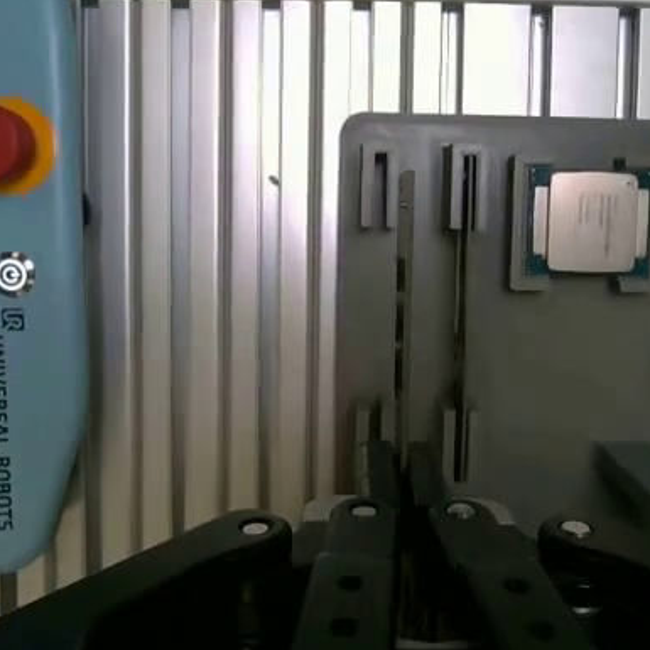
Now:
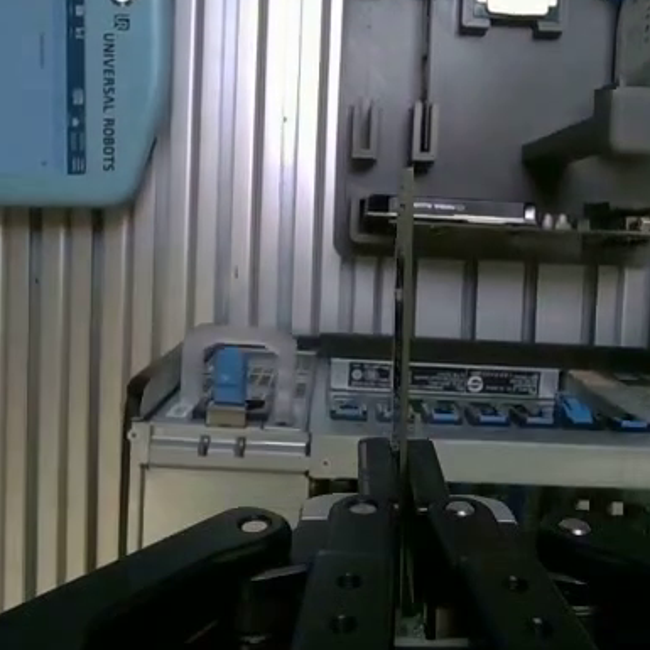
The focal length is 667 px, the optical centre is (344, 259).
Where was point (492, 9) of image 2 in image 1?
[553, 266]
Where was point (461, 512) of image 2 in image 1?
on the gripper
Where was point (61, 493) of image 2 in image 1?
out of view
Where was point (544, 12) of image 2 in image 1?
[628, 268]
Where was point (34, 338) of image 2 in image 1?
out of view
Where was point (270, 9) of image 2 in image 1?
[236, 253]
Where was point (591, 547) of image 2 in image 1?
on the gripper
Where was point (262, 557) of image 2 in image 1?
on the gripper
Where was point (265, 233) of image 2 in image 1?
hidden
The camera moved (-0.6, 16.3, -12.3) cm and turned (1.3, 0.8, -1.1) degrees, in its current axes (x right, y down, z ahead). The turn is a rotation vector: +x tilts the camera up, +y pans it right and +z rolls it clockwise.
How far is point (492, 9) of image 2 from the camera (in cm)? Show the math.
Match in image 1: (553, 266)
Lens distortion: small
Corrected for the turn = (553, 266) rotated by (-1.3, -0.8, 1.1) degrees = (543, 285)
Shift in y = 285 - 9 = 276 px
Pixels from centre = 285 - 259 = 26 px
Depth = (focal length * move down - pixels from centre * move ahead) / shift = (667 * 16.3 - 26 * (-12.3)) / 276 = (10872.1 - (-319.8)) / 276 = 11191.9 / 276 = 40.6 cm
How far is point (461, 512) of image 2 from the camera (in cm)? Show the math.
Match in image 1: it moves with the camera, so can't triangulate
Estimated depth ≈ 11.0 cm
